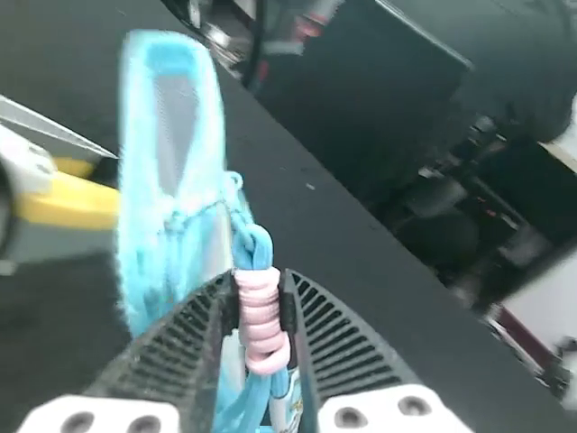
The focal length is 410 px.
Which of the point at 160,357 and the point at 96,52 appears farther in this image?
the point at 96,52

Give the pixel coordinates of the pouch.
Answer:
(169, 185)

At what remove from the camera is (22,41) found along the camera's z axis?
42.3 centimetres

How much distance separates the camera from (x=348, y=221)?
46.5 cm

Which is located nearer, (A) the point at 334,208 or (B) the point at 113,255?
(B) the point at 113,255

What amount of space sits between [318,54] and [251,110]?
0.268 metres

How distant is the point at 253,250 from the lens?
136 millimetres

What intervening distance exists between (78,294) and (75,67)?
0.269 m

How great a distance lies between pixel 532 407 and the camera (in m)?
0.404

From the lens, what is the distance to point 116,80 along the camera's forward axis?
1.472 ft

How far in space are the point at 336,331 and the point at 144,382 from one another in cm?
4.5

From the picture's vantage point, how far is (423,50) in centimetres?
61.2

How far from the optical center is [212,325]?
0.104 m

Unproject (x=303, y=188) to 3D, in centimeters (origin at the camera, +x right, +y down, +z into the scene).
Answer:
(2.3, -2.8, 46.8)

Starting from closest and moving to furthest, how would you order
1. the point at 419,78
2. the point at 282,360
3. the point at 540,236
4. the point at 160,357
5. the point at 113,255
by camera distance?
1. the point at 160,357
2. the point at 282,360
3. the point at 113,255
4. the point at 419,78
5. the point at 540,236

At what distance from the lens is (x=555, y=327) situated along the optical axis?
1586 millimetres

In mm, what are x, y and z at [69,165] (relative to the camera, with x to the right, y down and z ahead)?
(-97, -21, 187)

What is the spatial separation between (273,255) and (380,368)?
29.5 centimetres
